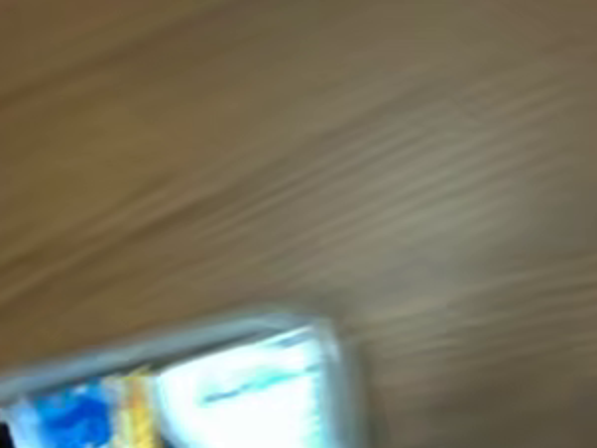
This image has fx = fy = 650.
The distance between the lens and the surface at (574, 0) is 36.5 centimetres.
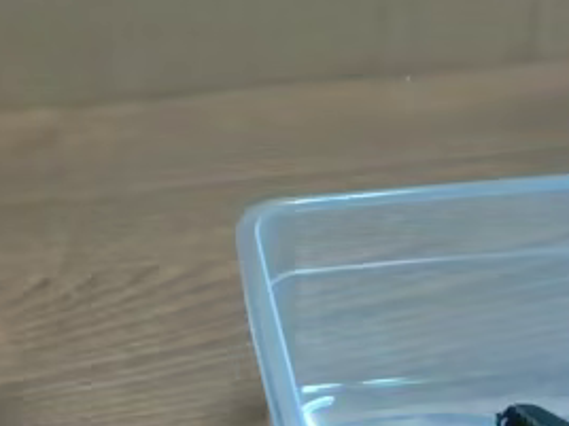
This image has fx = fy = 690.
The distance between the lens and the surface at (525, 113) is 57.9 centimetres.
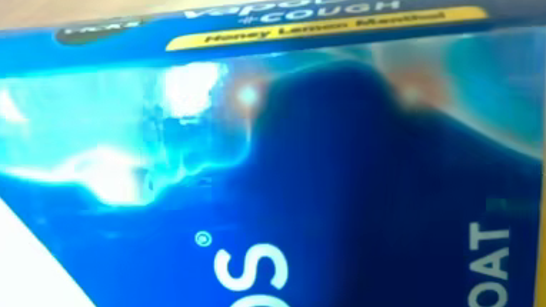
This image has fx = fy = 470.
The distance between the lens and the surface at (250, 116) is 5.0 centimetres.
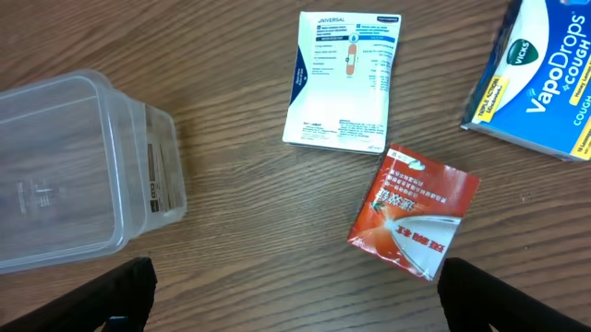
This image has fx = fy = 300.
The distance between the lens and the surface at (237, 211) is 29.2 centimetres.
